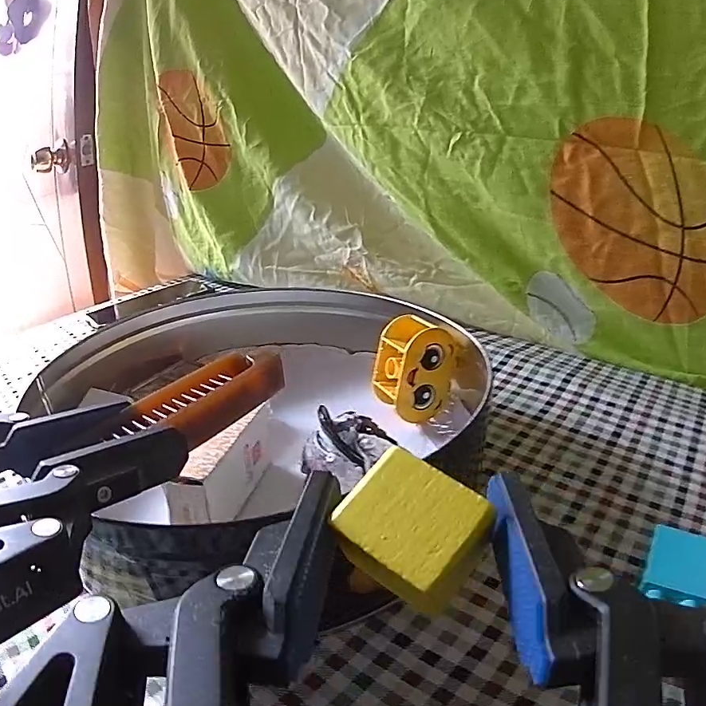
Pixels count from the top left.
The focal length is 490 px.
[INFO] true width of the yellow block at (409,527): 31 millimetres.
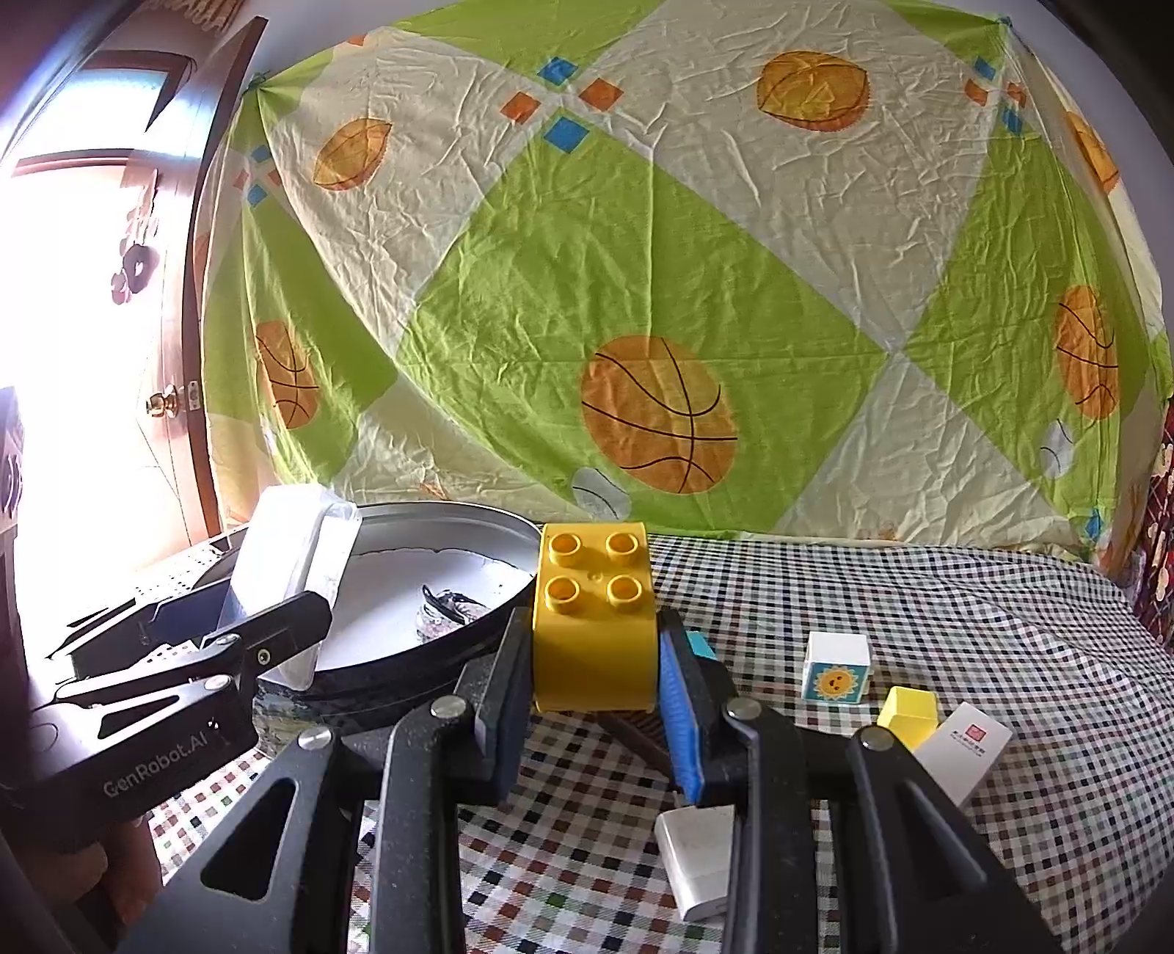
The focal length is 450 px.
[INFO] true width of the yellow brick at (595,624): 31 millimetres.
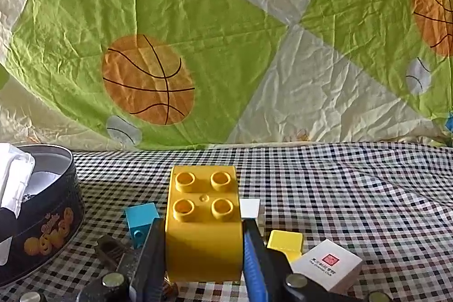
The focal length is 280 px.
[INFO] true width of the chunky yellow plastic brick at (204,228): 31 millimetres.
